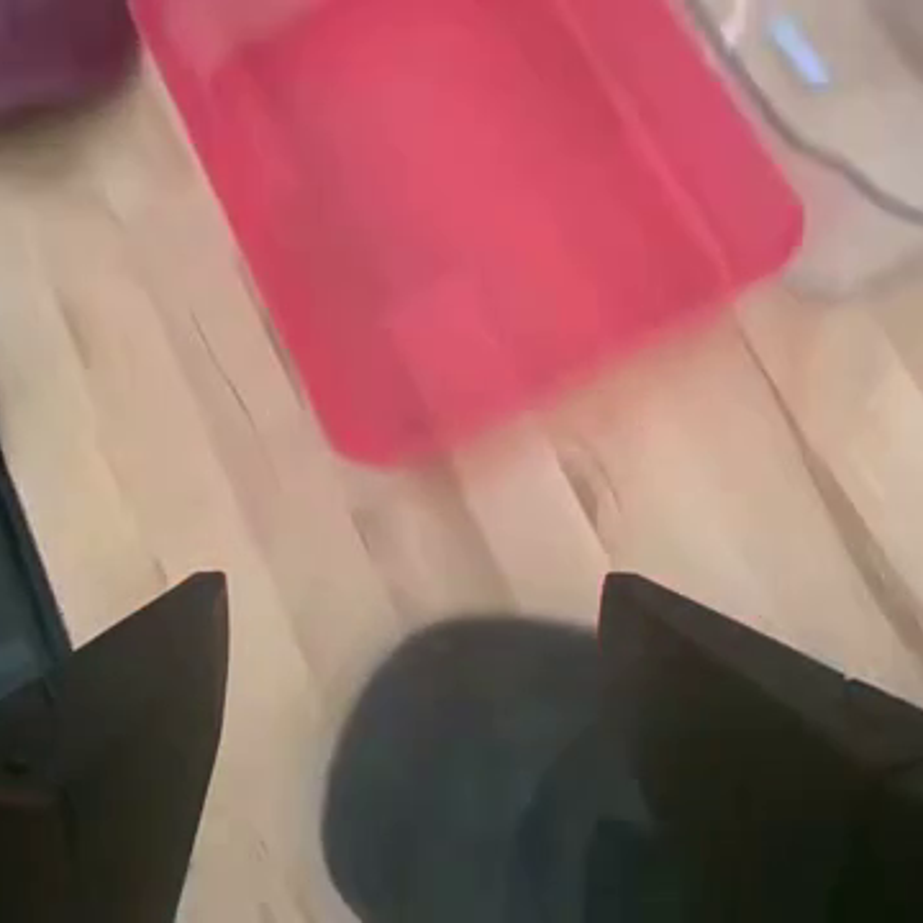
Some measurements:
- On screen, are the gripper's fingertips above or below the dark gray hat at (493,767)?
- above
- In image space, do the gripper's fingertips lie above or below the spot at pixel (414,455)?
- below
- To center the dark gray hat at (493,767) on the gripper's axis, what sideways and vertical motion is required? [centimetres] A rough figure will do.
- right 5cm; down 17cm
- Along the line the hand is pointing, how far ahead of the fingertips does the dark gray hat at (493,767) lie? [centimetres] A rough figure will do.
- 17cm
